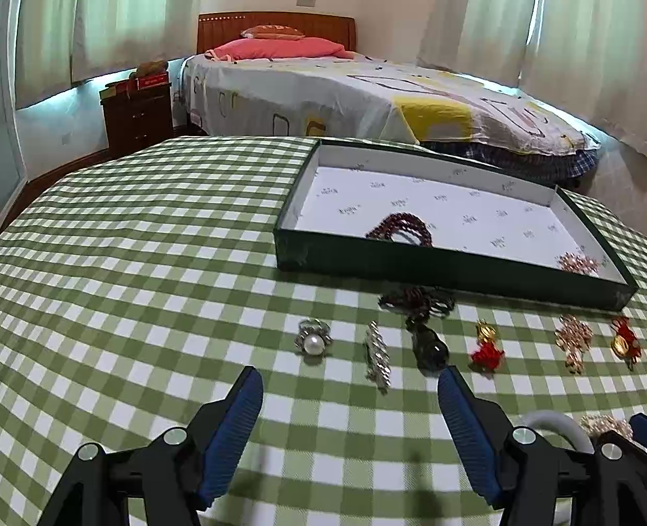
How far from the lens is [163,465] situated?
0.060m

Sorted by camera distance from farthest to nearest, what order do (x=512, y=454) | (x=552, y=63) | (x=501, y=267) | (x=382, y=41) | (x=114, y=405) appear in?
(x=382, y=41) > (x=552, y=63) > (x=501, y=267) > (x=114, y=405) > (x=512, y=454)

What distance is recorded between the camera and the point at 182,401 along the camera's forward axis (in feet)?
0.490

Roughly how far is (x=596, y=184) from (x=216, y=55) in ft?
7.754

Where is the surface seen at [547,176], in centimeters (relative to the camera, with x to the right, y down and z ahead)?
(85.1, -35.8, 99.5)

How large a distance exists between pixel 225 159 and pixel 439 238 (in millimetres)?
295

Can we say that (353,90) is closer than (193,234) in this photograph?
No

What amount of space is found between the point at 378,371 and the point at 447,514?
0.285 feet

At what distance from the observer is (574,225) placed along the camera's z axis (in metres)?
0.308

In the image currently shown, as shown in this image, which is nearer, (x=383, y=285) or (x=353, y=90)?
(x=383, y=285)

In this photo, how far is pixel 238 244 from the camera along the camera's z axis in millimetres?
259

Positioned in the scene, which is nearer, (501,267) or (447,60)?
(501,267)

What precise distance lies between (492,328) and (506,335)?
15 millimetres

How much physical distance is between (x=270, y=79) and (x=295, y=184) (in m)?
0.763

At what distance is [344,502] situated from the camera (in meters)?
0.114

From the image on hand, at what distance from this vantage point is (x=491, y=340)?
185 mm

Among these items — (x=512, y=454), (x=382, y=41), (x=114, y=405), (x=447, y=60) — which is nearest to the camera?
(x=512, y=454)

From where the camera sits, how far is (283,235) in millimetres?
215

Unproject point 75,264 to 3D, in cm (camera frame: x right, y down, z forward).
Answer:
(-23.2, -0.5, 23.4)

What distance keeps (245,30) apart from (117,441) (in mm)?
2619

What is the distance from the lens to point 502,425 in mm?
73

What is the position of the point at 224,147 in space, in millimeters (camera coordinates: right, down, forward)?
(-148, -172, 441)

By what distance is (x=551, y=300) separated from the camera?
0.219 metres
